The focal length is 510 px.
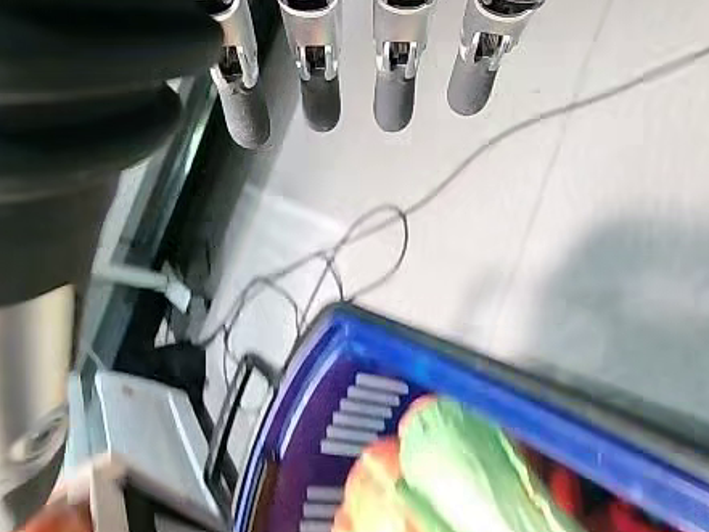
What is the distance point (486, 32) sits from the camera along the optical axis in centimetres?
14.0

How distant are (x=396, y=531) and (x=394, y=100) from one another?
350 millimetres

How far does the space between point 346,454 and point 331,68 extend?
0.45m

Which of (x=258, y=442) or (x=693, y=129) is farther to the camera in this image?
(x=693, y=129)

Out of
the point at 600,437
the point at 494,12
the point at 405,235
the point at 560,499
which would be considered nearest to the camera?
the point at 494,12

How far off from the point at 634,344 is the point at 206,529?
573 millimetres

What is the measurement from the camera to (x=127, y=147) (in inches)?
2.34

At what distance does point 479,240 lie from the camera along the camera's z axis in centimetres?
88.6

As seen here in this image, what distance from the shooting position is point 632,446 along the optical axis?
0.852 feet

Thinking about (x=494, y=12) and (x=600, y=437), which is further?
(x=600, y=437)

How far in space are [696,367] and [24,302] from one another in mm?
705

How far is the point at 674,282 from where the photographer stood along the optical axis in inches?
25.17

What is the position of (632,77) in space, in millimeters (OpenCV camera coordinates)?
(405, -275, 732)

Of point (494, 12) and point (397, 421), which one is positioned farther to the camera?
point (397, 421)

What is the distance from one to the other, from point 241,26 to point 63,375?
0.303ft

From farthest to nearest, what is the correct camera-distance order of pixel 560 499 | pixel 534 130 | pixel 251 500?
pixel 534 130, pixel 251 500, pixel 560 499

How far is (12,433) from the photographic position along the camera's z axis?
66 mm

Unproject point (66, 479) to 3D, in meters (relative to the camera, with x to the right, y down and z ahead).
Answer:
(-0.316, 0.234, 0.574)

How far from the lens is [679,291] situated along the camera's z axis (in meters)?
0.63

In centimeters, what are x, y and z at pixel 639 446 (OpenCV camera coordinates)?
(14.2, 9.0, 25.8)

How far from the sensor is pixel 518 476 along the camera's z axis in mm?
349

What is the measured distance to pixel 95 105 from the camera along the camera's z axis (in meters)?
0.05

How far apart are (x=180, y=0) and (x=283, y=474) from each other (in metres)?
0.51
